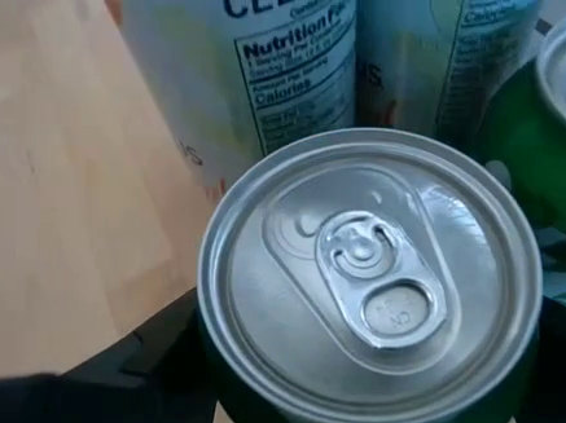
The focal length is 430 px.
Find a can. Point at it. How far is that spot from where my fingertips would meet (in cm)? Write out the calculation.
Where the fingertips would meet: pixel (351, 306), depth ≈ 10.9 cm
Can: pixel (368, 273), depth ≈ 7.4 cm
Ahead = object depth - fingertip depth = 7.4 - 10.9 = -3.5 cm
Right of the fingertips ≈ 0.0 cm
Down from the fingertips ≈ -1.2 cm
Total distance = √(ahead² + right² + down²) = √((-3.5)² + 0.0² + (-1.2)²) = 3.7 cm
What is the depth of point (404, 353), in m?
0.068
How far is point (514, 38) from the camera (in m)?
0.109
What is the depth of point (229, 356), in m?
0.069
